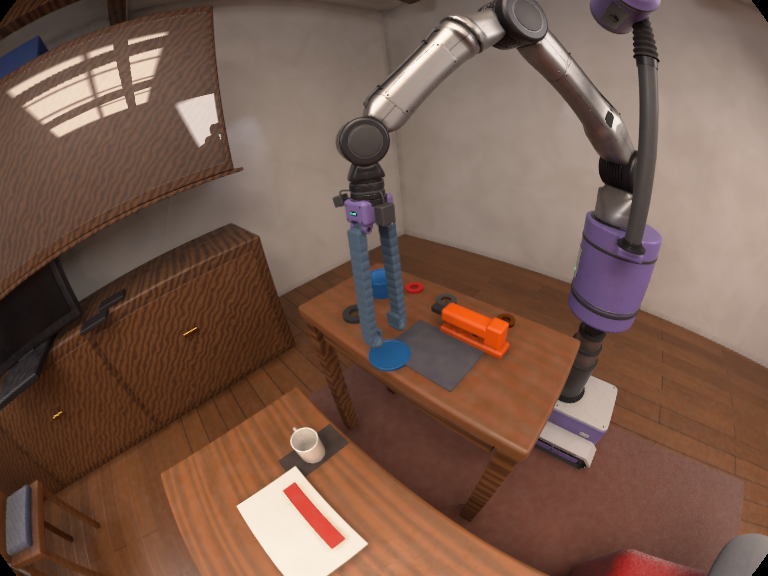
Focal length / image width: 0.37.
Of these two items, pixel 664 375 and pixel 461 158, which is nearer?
pixel 664 375

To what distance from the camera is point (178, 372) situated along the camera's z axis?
1295 mm

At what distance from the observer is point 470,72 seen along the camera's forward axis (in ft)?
6.315

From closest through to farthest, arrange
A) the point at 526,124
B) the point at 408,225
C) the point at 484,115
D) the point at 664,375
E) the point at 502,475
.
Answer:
the point at 502,475, the point at 664,375, the point at 526,124, the point at 484,115, the point at 408,225

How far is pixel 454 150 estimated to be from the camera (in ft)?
8.134

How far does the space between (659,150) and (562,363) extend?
201.5 cm

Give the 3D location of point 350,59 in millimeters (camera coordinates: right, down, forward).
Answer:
(-330, -2250, 2120)

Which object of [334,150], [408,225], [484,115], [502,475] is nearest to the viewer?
[502,475]

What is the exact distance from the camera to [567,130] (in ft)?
5.368

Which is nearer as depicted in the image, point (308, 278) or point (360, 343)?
point (360, 343)

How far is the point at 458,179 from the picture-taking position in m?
2.613

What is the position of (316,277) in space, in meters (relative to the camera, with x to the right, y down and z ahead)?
(-0.678, -0.105, 2.773)

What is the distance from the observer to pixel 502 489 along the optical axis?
93.5 cm

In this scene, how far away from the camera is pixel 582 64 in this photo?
1.246 meters

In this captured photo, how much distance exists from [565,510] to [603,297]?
933 millimetres

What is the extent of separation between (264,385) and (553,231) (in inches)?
101.31

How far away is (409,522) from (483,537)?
1.706 feet

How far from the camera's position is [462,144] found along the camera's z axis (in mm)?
2385

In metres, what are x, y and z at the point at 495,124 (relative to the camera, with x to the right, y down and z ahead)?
(0.980, -1.437, 2.053)

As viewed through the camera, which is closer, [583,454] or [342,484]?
[342,484]

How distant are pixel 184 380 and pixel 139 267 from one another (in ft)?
2.727

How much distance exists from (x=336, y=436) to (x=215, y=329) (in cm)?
103.3

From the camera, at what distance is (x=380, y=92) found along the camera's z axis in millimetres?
386
